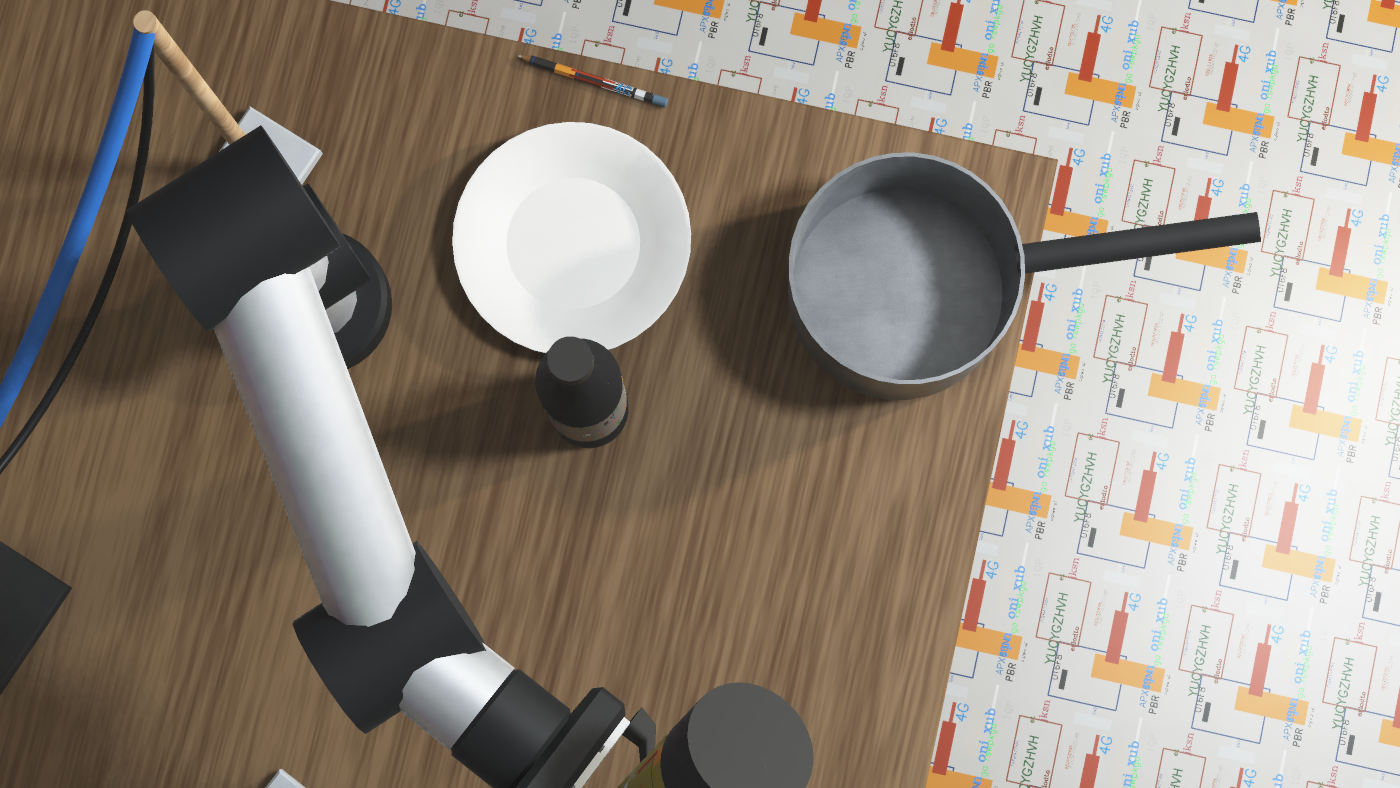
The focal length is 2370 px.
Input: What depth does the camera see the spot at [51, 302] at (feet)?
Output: 5.1 feet.
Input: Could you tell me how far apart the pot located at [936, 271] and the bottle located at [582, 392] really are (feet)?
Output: Just about 1.1 feet.
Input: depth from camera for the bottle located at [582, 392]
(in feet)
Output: Roughly 5.3 feet from the viewpoint.
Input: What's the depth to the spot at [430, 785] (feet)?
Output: It's 5.7 feet away.
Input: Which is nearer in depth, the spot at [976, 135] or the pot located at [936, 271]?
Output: The pot located at [936, 271] is nearer the lens.
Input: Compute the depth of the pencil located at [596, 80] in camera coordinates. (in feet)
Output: About 6.0 feet from the camera.
